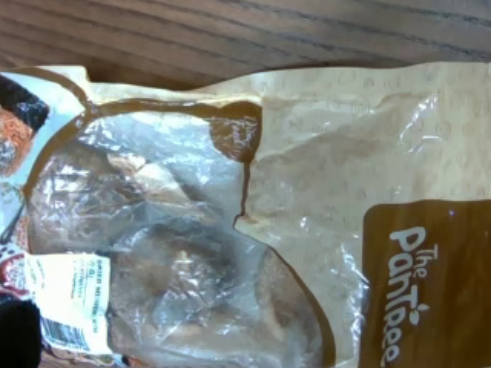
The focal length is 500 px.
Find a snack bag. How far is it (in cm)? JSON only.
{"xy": [280, 223], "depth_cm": 17.3}
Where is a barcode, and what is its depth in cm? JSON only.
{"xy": [62, 335], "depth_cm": 20.8}
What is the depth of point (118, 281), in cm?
19.9
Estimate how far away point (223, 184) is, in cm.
18.8
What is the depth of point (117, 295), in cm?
20.0
